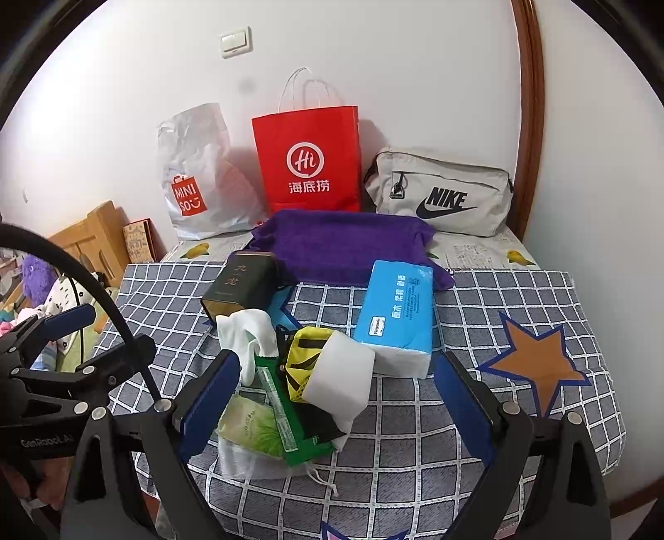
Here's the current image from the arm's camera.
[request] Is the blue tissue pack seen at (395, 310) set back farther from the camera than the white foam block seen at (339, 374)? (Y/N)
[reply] Y.
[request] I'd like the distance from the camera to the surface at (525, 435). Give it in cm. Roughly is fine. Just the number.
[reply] 5
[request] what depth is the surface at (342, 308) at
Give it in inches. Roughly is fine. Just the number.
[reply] 15
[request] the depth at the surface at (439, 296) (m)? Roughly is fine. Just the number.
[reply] 0.38
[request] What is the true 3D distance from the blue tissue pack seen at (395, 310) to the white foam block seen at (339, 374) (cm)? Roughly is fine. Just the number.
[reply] 11
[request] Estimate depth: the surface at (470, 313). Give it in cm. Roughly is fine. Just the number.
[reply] 35
